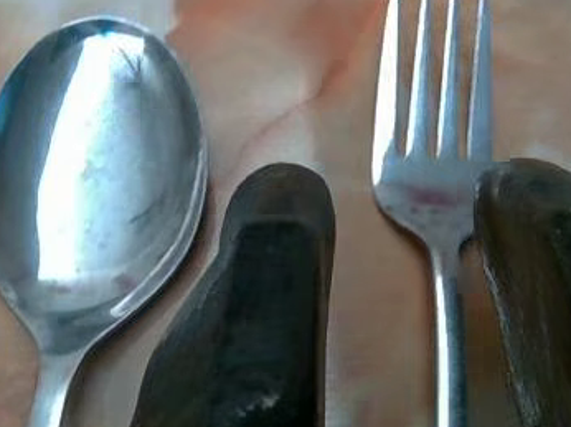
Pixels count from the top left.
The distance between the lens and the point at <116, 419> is 11 cm.
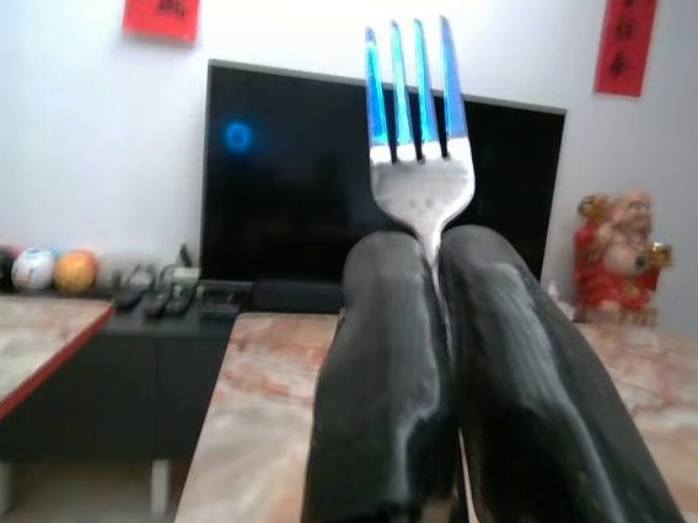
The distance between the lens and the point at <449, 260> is 8 cm.
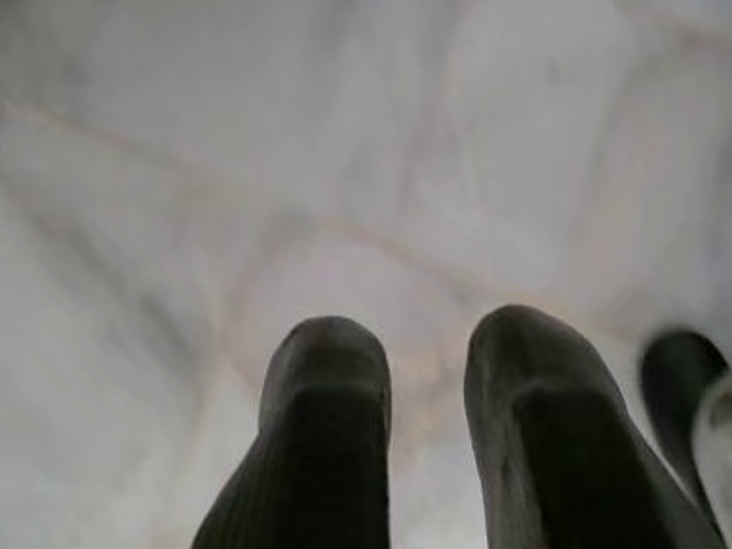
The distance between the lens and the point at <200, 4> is 77 cm.
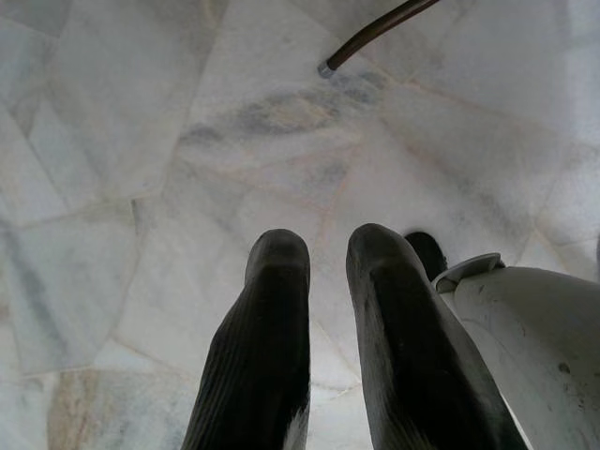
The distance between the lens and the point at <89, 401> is 77 cm.
